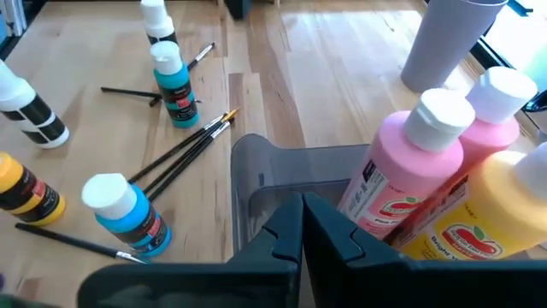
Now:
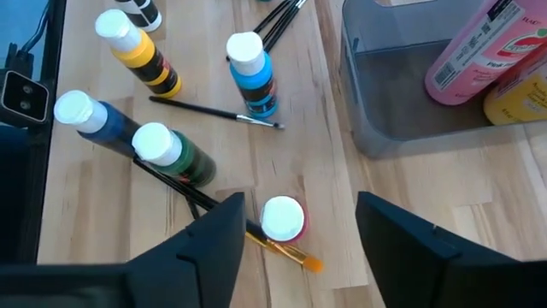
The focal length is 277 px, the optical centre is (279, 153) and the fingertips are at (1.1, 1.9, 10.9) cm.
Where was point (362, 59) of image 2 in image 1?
[269, 195]
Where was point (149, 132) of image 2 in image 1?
out of view
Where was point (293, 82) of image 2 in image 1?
[194, 214]
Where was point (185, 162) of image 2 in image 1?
out of view
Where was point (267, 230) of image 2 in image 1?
out of view
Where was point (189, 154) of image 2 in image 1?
out of view
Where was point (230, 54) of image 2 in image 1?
[85, 199]
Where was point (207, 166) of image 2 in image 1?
out of view
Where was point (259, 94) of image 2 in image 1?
[134, 236]
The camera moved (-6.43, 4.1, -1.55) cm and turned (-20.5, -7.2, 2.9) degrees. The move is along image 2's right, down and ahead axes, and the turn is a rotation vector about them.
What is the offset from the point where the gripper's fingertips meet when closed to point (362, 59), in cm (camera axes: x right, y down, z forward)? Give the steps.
In image 1: (269, 195)
Lens distortion: small
Without the rotation = (269, 195) rotated by (20.5, 7.2, -2.9) degrees = (304, 94)
Shift in x = 304 − 362 = -58 px
Pixels from centre = 304 − 279 = 25 px
Depth = (focal length × move right − pixels from centre × move ahead) ÷ shift = (277 × (-6.43) − 25 × (-1.55)) ÷ (-58) = (-1781.11 − (-38.75)) ÷ (-58) = -1742.36 ÷ (-58) = 30.0 cm
Right of the camera = (x − centre x) × depth ÷ focal length = (362 − 279) × 30.0 ÷ 277 = 9.0 cm
Down from the camera = (y − centre y) × depth ÷ focal length = (59 − 153) × 30.0 ÷ 277 = -10.2 cm
From the fingertips = (right, down, depth) − fingertips = (9.0, -10.2, 30.0) − (1.1, 1.9, 10.9) = (7.9, -12.1, 19.1) cm
Would closing now pinch that exact spot? no
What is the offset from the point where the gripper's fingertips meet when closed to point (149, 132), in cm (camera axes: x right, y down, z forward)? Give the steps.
In image 1: out of view, so can't triangulate
Estimated depth ≈ 19.1 cm
Right of the camera = (x − centre x) × depth ÷ focal length = (149 − 279) × 19.1 ÷ 277 = -9.0 cm
Down from the camera = (y − centre y) × depth ÷ focal length = (132 − 153) × 19.1 ÷ 277 = -1.4 cm
From the fingertips = (right, down, depth) − fingertips = (-9.0, -1.4, 19.1) − (1.1, 1.9, 10.9) = (-10.1, -3.3, 8.2) cm
Would closing now pinch that exact spot? no
